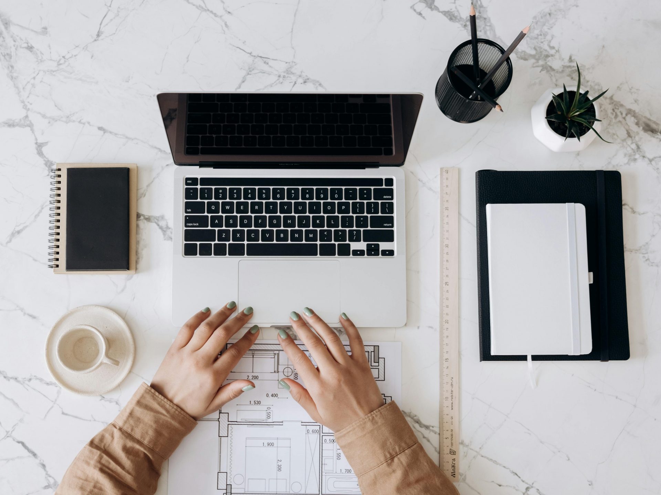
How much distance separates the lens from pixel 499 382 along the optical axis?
958 millimetres

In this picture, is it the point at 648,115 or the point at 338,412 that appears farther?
the point at 648,115

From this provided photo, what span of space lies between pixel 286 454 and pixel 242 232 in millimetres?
435

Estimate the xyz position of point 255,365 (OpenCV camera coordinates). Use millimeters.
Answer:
(-147, 230, 921)

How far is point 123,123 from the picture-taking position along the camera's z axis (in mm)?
946

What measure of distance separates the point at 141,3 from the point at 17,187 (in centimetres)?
45

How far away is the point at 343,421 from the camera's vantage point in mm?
861

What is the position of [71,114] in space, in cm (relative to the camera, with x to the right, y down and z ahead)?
(-53, -27, 94)

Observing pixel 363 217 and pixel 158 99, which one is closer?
pixel 158 99

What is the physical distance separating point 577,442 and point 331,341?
1.72 feet

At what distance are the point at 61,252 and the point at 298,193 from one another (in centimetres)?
48

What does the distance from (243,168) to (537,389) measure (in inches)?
28.4

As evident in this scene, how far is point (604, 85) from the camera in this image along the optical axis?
1020mm

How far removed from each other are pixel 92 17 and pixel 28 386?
757 millimetres

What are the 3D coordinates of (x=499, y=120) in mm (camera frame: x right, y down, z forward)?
(343, -259, 994)

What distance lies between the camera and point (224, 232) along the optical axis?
0.90m

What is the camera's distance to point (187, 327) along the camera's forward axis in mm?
878

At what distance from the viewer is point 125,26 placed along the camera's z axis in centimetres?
96

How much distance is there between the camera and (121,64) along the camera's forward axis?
95 centimetres

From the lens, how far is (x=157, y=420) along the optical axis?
2.78ft

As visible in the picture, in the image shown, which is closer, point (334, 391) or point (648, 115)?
point (334, 391)
